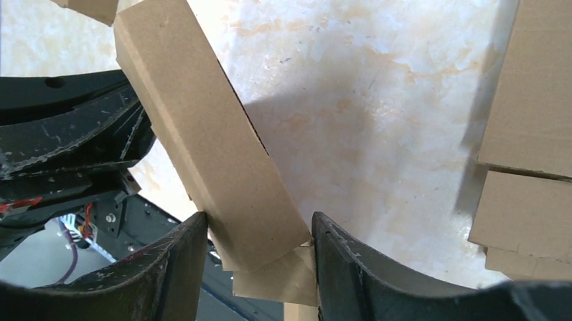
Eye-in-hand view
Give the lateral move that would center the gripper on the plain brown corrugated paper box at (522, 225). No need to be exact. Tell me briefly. About 18 cm right, I think.
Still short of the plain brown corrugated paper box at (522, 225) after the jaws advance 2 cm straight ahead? Yes.
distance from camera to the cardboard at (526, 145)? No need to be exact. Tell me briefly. 21 cm, roughly.
